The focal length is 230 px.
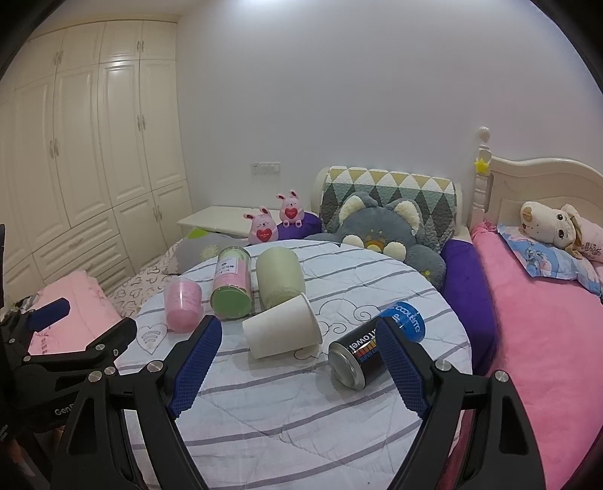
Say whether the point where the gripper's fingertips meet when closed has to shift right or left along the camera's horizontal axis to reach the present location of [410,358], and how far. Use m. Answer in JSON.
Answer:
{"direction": "right", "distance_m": 0.043}

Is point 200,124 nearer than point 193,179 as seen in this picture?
Yes

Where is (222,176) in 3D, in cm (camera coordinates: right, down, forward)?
(-59.1, -64.3, 170.2)

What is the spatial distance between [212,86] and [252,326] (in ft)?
6.118

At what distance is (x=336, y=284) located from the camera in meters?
0.420

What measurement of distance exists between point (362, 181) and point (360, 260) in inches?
28.39

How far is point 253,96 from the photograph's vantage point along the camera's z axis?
1.257 m

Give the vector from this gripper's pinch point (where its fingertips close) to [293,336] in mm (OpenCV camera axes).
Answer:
(-5, 58, 141)

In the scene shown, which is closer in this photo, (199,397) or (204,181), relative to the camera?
(199,397)

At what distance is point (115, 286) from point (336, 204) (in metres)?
1.815

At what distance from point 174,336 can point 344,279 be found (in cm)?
31.8

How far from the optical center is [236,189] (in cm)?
169.1

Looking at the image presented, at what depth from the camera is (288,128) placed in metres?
1.269

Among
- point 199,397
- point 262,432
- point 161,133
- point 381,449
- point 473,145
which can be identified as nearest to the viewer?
point 381,449

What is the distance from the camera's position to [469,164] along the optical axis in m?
0.857

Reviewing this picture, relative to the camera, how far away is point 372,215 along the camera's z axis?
93.9 centimetres

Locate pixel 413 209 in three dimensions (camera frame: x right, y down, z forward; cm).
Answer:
(49.4, -20.6, 88.7)

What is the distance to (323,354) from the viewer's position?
0.939ft

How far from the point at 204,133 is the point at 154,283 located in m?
1.232

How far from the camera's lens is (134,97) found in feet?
3.932

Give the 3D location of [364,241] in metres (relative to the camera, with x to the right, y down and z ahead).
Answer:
(0.277, -0.069, 0.936)

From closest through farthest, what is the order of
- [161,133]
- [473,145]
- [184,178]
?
[473,145]
[161,133]
[184,178]

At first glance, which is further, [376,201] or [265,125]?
[265,125]

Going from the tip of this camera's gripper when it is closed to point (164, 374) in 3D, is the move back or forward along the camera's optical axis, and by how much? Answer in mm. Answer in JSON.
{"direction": "back", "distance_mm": 62}

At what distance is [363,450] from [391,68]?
1383mm

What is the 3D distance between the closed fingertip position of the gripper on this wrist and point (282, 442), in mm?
161

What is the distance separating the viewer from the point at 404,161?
1.036 metres
